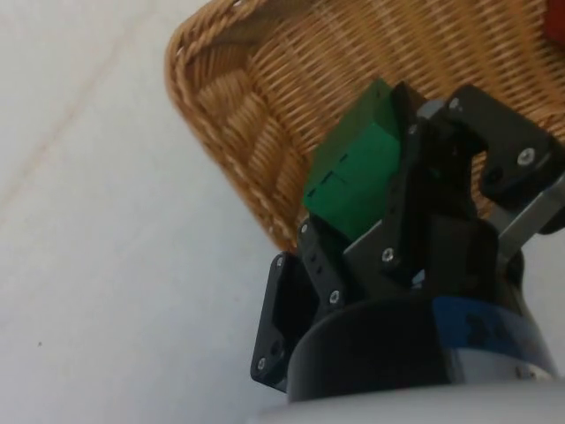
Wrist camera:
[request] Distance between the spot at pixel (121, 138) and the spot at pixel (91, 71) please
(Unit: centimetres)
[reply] around 4.8 centimetres
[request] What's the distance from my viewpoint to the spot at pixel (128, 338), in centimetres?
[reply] around 46.2 centimetres
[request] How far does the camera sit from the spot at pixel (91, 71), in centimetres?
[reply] around 35.8 centimetres
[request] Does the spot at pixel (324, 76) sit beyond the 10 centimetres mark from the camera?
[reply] yes
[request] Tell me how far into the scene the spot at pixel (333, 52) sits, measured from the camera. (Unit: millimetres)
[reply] around 321 millimetres
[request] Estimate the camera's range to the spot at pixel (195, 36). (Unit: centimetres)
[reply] around 27.4 centimetres
